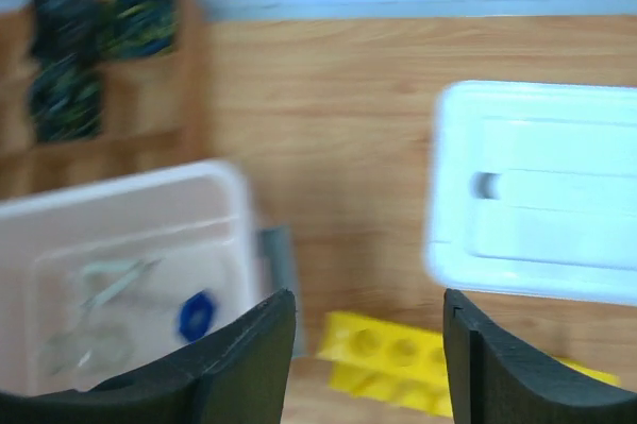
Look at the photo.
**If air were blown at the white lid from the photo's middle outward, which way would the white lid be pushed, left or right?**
right

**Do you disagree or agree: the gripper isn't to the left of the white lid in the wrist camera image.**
disagree

